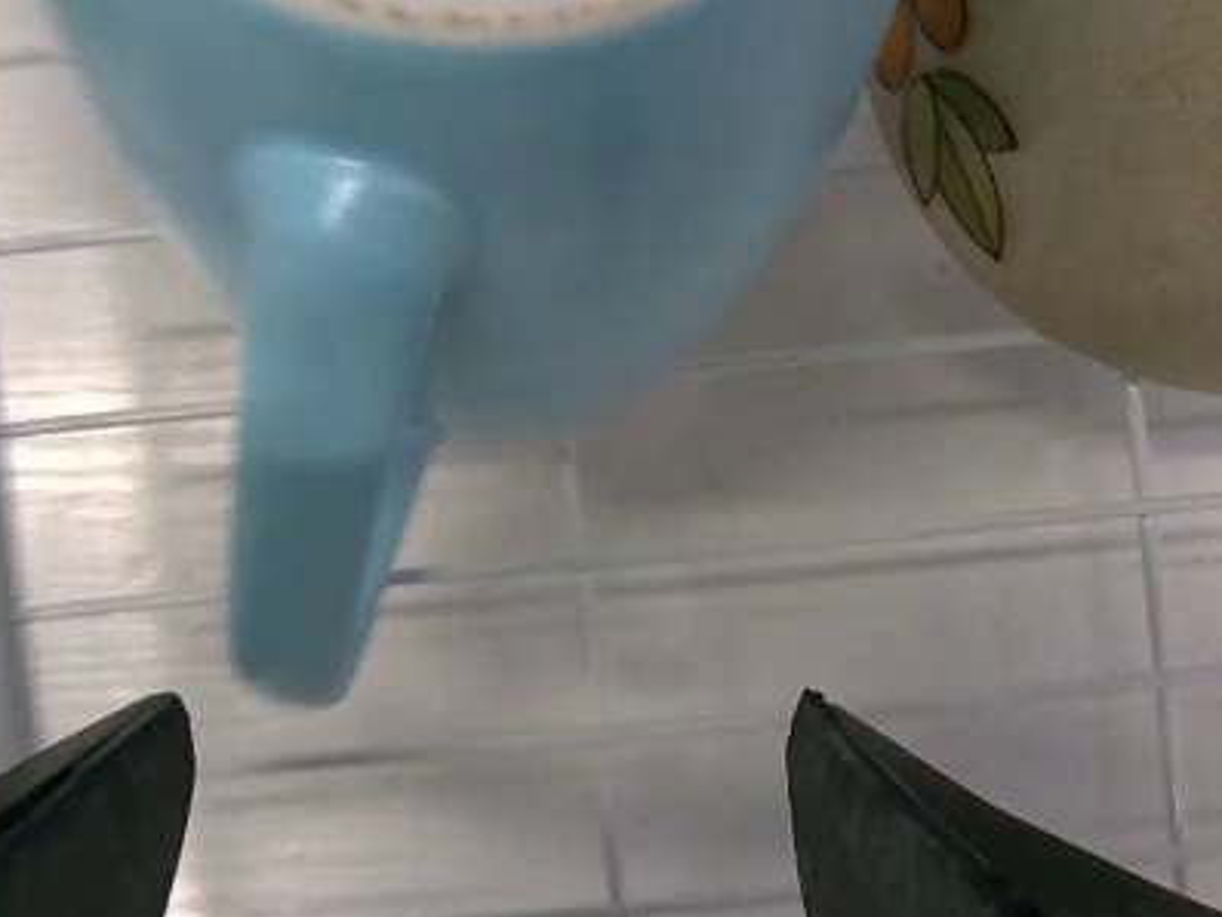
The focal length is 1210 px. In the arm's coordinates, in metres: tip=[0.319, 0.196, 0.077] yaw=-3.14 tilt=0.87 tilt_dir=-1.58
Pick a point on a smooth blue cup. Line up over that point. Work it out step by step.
Smooth blue cup: pixel (484, 112)
Spot straight below the gripper: (497, 681)
Gap right in the image ≈ 0.003 m
Gap up in the image ≈ 0.050 m
Image right, in the arm's axes = (cos(yaw), sin(yaw)) = (cos(-3.14), sin(-3.14)) = (-1.000, -0.002)
Image up, in the arm's axes = (-sin(yaw), cos(yaw)) = (0.002, -1.000)
Move = gap right × image right + gap up × image up = 0.003 × (-1.000, -0.002) + 0.050 × (0.002, -1.000) = (-0.003, -0.050) m
Target = tip + move = (0.319, 0.196) + (-0.003, -0.050) = (0.316, 0.146) m
Length of the move = √((-0.003)² + (-0.050)²) = 0.050 m
Already lined up (within 0.02 m)? 0.050 ≥ 0.02, so no
